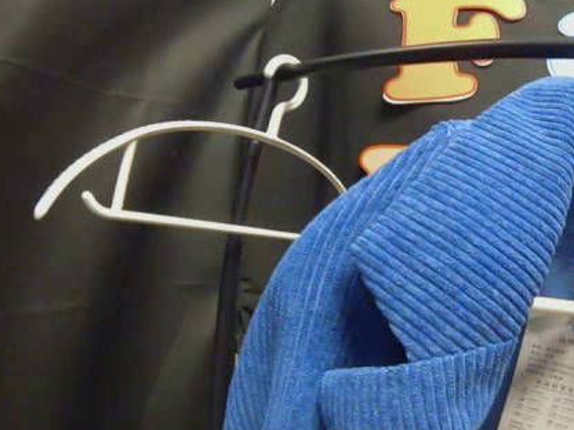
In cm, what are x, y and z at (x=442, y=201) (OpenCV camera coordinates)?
(5.1, -0.5, 13.8)

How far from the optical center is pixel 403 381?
0.117 metres

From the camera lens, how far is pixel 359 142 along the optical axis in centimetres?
83.3

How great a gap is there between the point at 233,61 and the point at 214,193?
32.8 cm

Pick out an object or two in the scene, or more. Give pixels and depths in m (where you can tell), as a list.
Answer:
- black rail (487, 50): 0.267 m
- paper tag (559, 389): 0.177 m
- empty white hanger (167, 174)
- blue corduroy jacket (404, 310): 0.126 m

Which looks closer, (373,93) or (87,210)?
(87,210)

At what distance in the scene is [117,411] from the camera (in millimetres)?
681

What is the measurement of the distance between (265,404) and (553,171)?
0.144 m

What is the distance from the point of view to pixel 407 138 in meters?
0.788

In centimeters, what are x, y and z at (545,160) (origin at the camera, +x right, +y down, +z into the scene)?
(8.6, -2.3, 13.0)

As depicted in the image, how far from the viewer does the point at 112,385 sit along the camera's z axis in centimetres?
68.1

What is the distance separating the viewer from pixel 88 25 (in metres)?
0.598

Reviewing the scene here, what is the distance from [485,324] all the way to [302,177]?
0.816 m

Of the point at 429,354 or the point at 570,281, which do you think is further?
the point at 570,281

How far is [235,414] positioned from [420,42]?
0.848 meters

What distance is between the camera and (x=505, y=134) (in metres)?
0.142

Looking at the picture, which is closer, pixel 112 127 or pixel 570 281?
pixel 570 281

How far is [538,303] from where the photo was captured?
0.187 meters
